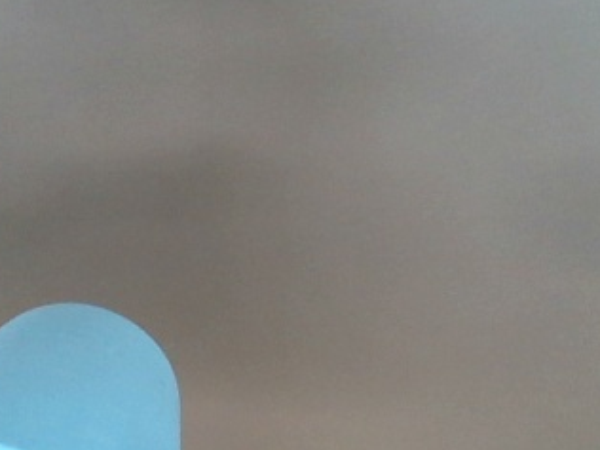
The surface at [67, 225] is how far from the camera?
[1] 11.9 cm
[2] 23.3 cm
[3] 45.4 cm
[3] 45.4 cm
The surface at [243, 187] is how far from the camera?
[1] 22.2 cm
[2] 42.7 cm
[2] 42.7 cm
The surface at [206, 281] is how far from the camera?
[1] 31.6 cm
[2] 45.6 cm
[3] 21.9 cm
[2] 45.6 cm
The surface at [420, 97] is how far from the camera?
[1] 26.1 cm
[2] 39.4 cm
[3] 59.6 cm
[2] 39.4 cm
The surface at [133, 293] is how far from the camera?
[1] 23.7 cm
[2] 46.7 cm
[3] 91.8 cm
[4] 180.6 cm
[2] 46.7 cm
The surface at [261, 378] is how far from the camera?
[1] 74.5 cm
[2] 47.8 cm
[2] 47.8 cm
